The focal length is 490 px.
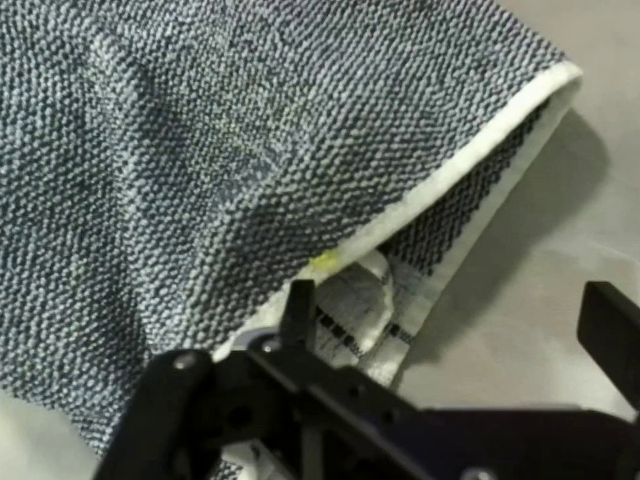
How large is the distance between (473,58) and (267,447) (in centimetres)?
14.9

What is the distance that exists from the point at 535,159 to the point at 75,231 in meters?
0.180

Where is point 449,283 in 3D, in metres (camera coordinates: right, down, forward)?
(0.053, 0.017, 0.195)

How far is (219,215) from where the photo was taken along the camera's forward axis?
0.164 metres

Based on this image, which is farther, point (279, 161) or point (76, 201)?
point (76, 201)

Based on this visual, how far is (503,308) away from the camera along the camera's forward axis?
0.191 meters

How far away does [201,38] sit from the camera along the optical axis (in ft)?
0.639

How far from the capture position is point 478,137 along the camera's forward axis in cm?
16.8

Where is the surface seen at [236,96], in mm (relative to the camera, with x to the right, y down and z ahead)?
(-31, -54, 187)

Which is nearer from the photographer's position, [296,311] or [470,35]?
[296,311]

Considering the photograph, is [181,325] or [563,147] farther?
[563,147]

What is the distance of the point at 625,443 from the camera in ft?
0.239

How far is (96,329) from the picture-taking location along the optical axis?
0.593 feet

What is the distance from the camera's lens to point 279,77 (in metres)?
0.180

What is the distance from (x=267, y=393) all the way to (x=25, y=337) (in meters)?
0.111

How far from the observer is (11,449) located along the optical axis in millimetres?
216

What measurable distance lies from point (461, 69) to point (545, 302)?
0.317 feet
